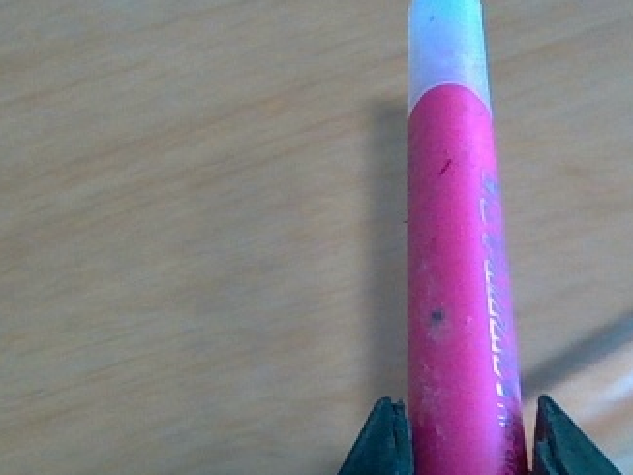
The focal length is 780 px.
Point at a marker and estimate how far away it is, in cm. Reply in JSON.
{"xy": [455, 348], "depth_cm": 10.3}
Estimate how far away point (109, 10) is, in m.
0.23
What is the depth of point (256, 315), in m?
0.15
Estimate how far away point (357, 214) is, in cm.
17.0
